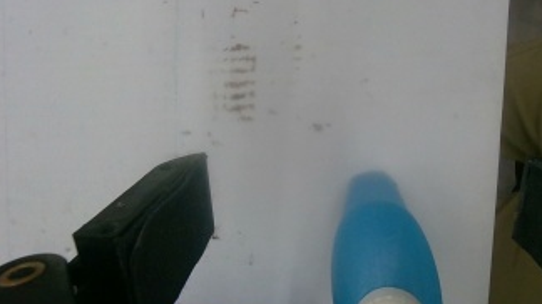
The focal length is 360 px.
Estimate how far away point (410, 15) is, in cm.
32.4
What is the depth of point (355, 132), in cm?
33.3
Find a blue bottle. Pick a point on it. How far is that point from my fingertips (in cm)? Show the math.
Where the fingertips would meet: at (357, 169), depth ≈ 11.4 cm
Blue bottle: at (387, 291), depth ≈ 15.7 cm
Ahead = object depth − fingertip depth = 15.7 − 11.4 = 4.3 cm
Right of the fingertips ≈ 1.7 cm
Down from the fingertips ≈ 5.6 cm
Straight-line distance = √(ahead² + right² + down²) = √(4.3² + 1.7² + 5.6²) = 7.3 cm
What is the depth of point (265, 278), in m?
0.346
